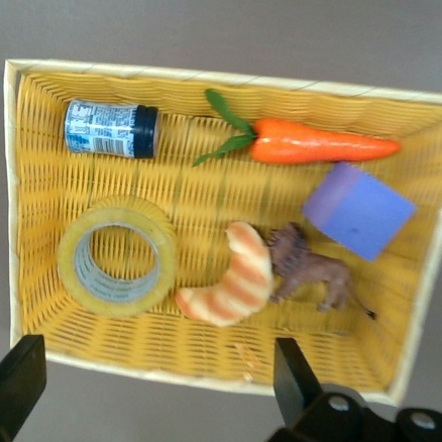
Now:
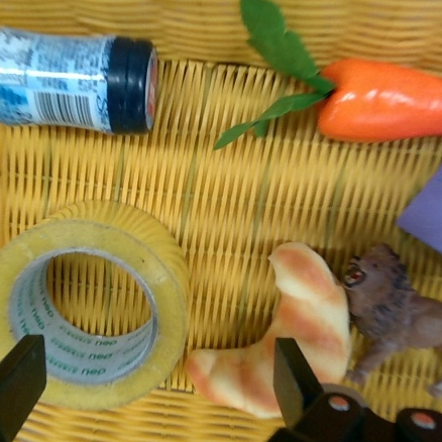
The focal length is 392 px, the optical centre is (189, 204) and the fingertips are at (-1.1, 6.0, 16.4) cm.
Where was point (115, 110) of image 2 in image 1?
[137, 147]
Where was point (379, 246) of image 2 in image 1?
[289, 223]
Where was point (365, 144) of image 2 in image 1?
[281, 164]
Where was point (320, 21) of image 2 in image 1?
[248, 101]
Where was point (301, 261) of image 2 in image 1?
[243, 232]
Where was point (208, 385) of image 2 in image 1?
[188, 307]
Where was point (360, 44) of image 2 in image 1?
[271, 111]
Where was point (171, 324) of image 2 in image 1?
[167, 266]
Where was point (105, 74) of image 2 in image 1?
[132, 129]
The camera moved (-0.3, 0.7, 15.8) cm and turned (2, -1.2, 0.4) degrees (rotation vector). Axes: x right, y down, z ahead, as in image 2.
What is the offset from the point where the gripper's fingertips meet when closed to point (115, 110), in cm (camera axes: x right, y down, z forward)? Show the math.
Match in image 1: (137, 147)
Lens distortion: small
Corrected for the turn = (137, 147) rotated by (-2, 1.2, -0.4) degrees = (145, 161)
Disparity in y = 161 - 110 = 51 px
Pixels from centre = 161 - 204 = -43 px
Depth = (focal length * move down - pixels from centre * move ahead) / disparity = (392 * 0.7 - (-43) * 15.8) / 51 = (274.4 - (-679.4)) / 51 = 953.8 / 51 = 18.7 cm
Right of the camera = (x - centre x) * depth / focal length = (115 - 189) * 18.7 / 392 = -3.5 cm
Down from the camera = (y - centre y) * depth / focal length = (110 - 204) * 18.7 / 392 = -4.5 cm
From the fingertips = (right, down, depth) - fingertips = (-3.5, -4.5, 18.7) - (-1.1, 6.0, 16.4) = (-2.4, -10.5, 2.3) cm
Would closing now pinch that exact spot? no
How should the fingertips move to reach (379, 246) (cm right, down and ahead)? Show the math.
Match in image 1: (289, 223)
Lens distortion: small
Corrected for the turn = (289, 223) rotated by (-2, 1.2, -0.4) degrees = (298, 236)
Disparity in x = 298 - 379 = -81 px
Pixels from centre = 298 - 189 = 109 px
Depth = (focal length * move right - pixels from centre * move ahead) / disparity = (392 * (-0.3) - 109 * 15.8) / (-81) = (-117.6 - 1722.2) / (-81) = -1839.8 / (-81) = 22.7 cm
Right of the camera = (x - centre x) * depth / focal length = (379 - 189) * 22.7 / 392 = 11.0 cm
Down from the camera = (y - centre y) * depth / focal length = (246 - 204) * 22.7 / 392 = 2.4 cm
From the fingertips = (right, down, depth) - fingertips = (11.0, 2.4, 22.7) - (-1.1, 6.0, 16.4) = (12.1, -3.6, 6.3) cm
Would closing now pinch that exact spot? no
